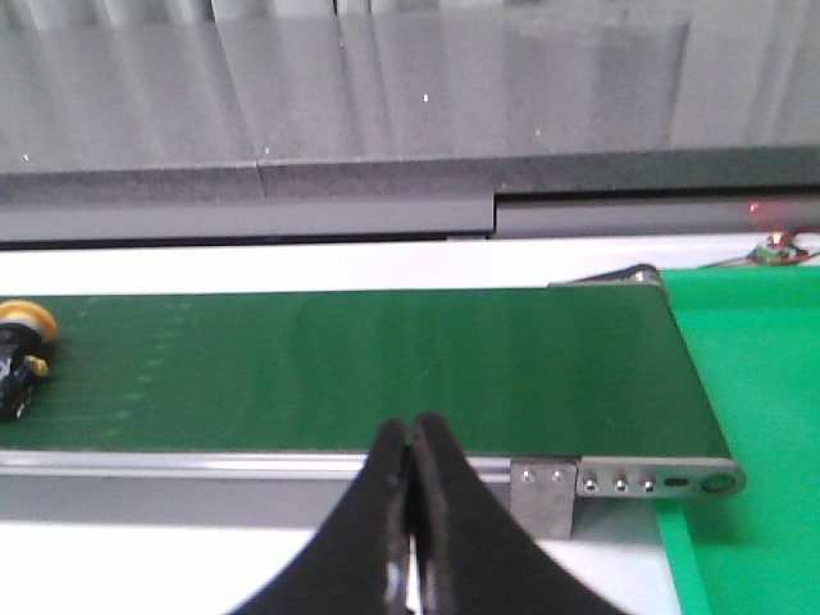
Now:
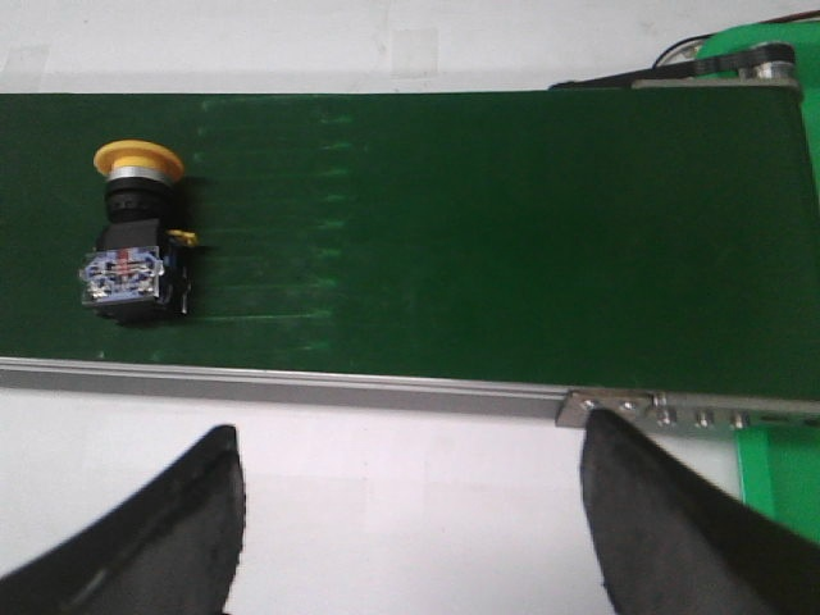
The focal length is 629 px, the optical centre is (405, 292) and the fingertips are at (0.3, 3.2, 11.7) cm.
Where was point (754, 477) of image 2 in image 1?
[680, 562]
